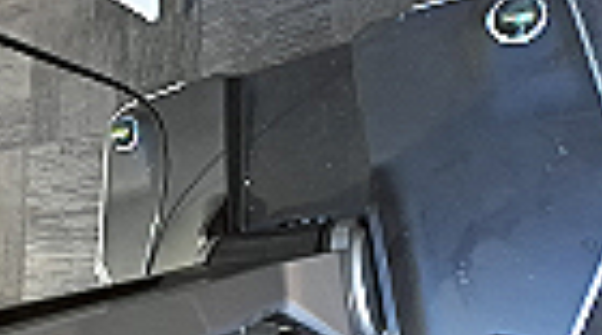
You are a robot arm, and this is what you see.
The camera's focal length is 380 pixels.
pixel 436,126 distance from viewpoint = 410 mm.
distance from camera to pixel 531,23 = 381 mm.
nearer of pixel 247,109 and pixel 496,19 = Pixel 496,19.
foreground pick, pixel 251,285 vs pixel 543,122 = Pixel 251,285.
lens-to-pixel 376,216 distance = 375 mm.
